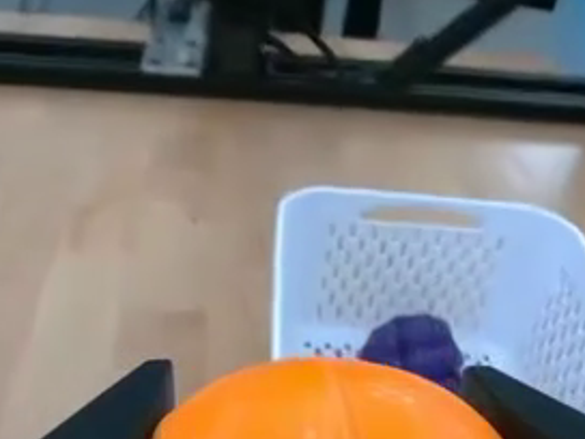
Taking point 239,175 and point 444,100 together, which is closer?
point 239,175

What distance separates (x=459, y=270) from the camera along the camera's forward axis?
0.37 m

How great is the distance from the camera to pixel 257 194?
50.4 centimetres

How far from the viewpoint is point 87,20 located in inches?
28.45

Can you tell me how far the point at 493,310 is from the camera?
38.3 centimetres

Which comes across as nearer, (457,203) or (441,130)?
(457,203)

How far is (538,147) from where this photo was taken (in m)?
0.62

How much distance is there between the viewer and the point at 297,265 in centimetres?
36.0

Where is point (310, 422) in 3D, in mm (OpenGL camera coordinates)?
(2, -23, -78)

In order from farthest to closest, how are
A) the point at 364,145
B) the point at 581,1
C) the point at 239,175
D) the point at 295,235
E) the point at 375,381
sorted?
the point at 581,1 → the point at 364,145 → the point at 239,175 → the point at 295,235 → the point at 375,381

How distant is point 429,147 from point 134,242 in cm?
27.5

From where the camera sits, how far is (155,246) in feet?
1.44

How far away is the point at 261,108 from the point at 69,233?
23.8 centimetres

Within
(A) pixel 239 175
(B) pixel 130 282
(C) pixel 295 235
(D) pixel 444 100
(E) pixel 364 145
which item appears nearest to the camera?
(C) pixel 295 235

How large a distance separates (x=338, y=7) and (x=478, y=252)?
0.73 m

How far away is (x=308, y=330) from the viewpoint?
0.38 meters

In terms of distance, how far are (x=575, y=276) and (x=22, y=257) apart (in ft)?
1.01

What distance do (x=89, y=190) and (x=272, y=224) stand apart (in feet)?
0.43

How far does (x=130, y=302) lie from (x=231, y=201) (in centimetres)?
12.6

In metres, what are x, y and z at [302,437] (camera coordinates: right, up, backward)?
(0.001, -0.024, -0.076)

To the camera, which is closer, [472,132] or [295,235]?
[295,235]

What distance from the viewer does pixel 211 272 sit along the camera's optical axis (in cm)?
42.4

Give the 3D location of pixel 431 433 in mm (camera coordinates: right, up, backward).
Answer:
(16, -25, -79)
